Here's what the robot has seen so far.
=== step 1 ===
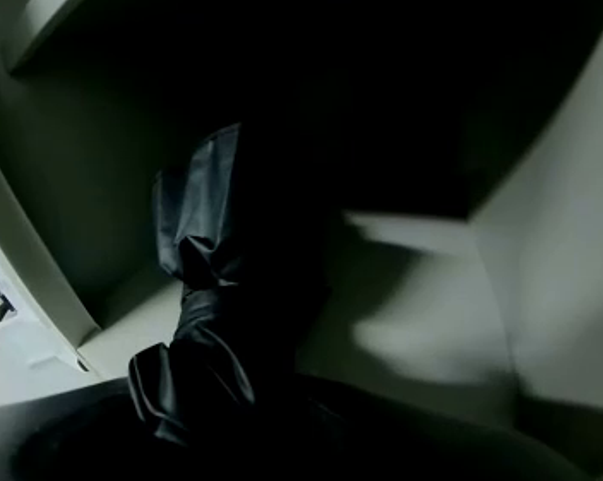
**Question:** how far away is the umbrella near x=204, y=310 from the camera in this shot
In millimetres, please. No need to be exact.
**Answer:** 102 mm

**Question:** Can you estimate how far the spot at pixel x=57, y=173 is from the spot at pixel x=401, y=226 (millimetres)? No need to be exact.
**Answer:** 297 mm

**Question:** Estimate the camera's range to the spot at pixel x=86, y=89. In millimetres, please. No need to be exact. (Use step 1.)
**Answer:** 136 mm

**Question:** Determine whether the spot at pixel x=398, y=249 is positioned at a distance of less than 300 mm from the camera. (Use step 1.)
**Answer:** yep

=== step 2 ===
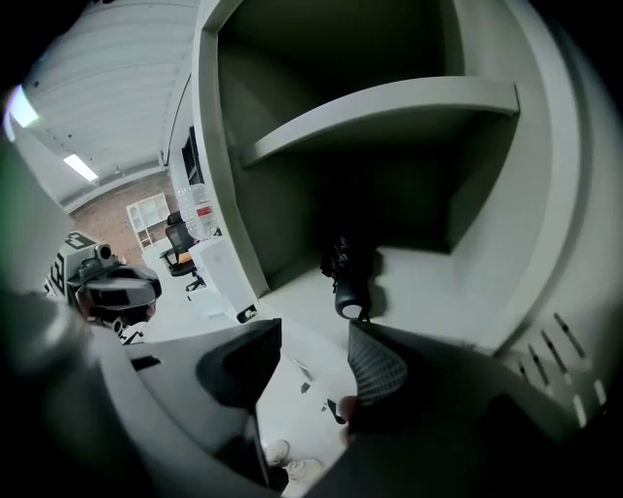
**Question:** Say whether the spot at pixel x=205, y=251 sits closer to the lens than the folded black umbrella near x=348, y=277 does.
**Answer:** nope

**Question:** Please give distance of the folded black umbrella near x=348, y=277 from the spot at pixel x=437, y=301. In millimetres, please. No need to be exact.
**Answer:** 125 mm

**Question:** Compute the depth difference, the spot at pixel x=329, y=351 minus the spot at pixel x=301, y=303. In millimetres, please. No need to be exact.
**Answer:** -45 mm

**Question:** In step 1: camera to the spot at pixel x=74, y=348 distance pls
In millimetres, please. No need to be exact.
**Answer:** 127 mm

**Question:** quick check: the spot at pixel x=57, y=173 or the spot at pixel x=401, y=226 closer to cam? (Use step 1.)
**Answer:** the spot at pixel x=57, y=173

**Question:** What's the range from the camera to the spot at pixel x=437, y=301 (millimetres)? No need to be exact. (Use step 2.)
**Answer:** 149 mm

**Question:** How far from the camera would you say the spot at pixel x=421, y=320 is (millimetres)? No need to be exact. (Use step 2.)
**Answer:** 135 mm

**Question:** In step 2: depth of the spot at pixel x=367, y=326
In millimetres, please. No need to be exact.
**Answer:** 83 mm

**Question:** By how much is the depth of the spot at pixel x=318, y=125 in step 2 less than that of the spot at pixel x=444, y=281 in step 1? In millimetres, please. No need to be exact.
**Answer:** 90 mm

